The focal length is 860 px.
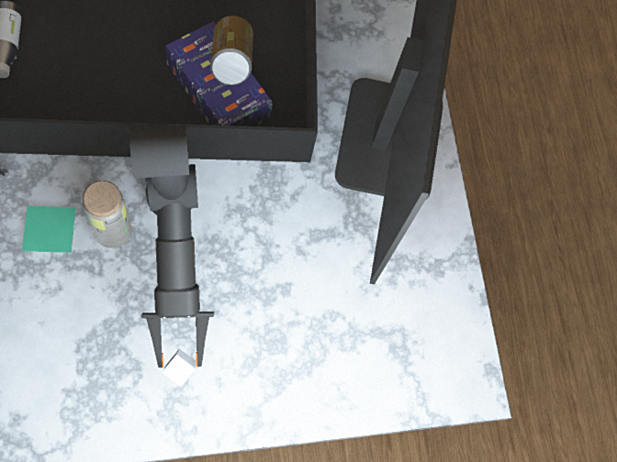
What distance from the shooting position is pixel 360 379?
1.381 m

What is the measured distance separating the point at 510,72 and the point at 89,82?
131.6cm

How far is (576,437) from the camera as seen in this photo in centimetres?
207.5

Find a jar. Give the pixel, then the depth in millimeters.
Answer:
(106, 214), 1275 millimeters

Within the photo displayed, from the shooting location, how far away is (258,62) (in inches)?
61.28

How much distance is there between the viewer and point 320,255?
144.6cm

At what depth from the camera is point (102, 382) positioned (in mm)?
1339

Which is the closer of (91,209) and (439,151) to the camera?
(91,209)

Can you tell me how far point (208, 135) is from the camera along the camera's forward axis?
1397mm

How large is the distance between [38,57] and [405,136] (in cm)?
68.4

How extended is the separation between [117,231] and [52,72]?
1.162ft

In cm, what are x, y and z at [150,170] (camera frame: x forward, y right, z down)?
(103.3, -18.9, -7.2)

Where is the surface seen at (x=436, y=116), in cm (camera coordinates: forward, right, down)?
(103.4, 15.3, -13.7)

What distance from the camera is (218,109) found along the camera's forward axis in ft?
4.743

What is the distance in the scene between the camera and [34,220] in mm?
1413

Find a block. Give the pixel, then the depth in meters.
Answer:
(179, 367), 1.233 meters

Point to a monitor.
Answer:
(410, 124)

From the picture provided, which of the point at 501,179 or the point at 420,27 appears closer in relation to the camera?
the point at 420,27

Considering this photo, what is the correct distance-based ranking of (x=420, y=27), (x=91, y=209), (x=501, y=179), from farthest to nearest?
(x=501, y=179), (x=420, y=27), (x=91, y=209)

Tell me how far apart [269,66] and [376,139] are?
246mm
